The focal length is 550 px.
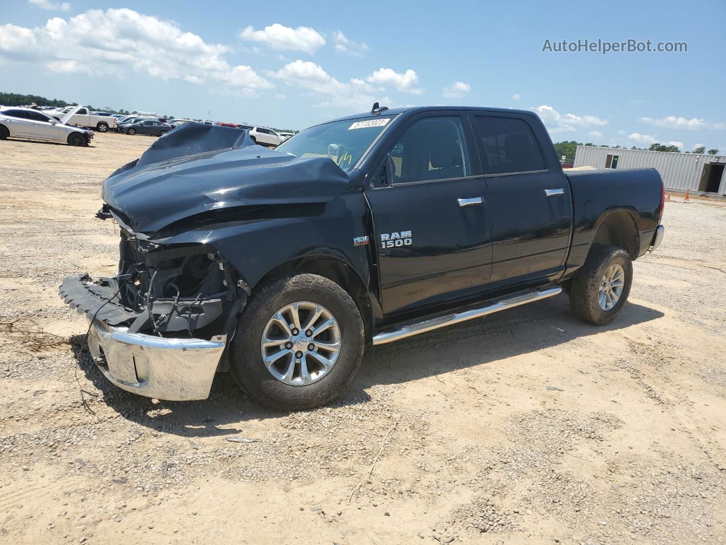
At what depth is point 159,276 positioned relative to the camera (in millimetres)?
3314

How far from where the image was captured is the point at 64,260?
652 cm

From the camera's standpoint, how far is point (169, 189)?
3266mm

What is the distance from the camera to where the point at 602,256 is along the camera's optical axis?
5527mm

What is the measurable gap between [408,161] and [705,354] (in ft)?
11.6

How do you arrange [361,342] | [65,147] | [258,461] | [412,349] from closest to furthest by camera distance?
[258,461]
[361,342]
[412,349]
[65,147]

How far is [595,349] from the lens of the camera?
518 cm

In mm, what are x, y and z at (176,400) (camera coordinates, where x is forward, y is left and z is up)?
(3156, 1076, -739)

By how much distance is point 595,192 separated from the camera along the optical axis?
211 inches

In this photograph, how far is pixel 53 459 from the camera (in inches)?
113

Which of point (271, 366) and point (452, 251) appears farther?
point (452, 251)

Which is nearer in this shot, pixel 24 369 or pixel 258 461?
pixel 258 461

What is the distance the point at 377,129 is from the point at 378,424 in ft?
7.20

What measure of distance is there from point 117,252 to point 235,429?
188 inches

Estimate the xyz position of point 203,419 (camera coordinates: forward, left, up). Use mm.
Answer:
(3381, 988, -911)

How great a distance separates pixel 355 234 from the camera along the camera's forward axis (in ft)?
12.2

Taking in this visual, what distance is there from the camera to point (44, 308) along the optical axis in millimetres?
4902

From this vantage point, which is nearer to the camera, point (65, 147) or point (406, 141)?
point (406, 141)

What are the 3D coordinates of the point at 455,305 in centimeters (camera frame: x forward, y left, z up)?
(445, -76, -27)

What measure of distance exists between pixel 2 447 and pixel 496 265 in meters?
3.61

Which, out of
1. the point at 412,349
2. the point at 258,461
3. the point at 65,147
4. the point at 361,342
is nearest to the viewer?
the point at 258,461

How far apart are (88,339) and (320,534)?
209cm

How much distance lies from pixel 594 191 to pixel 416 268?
242 centimetres
